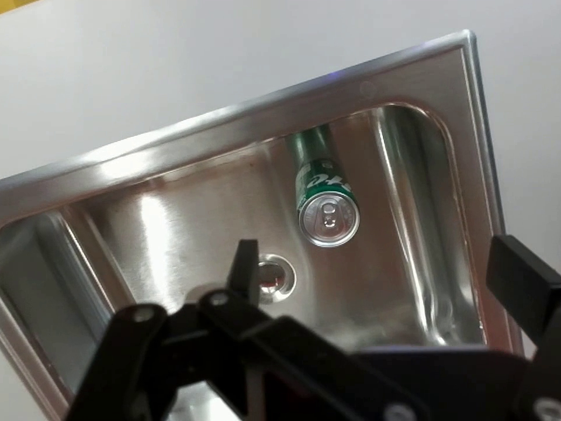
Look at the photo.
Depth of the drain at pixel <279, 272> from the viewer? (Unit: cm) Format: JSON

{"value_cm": 50.2}

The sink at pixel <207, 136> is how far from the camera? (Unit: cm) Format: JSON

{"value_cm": 32.3}

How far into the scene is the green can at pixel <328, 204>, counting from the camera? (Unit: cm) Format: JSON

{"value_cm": 38.8}

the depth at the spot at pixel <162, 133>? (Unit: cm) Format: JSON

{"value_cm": 32.7}

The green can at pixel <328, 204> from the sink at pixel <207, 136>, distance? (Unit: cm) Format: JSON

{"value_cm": 12.8}

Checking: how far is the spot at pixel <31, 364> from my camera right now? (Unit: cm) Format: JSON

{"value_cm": 41.9}

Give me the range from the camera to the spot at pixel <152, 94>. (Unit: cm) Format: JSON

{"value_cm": 32.1}

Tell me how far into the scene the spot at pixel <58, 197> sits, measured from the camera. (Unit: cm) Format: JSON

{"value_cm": 34.4}

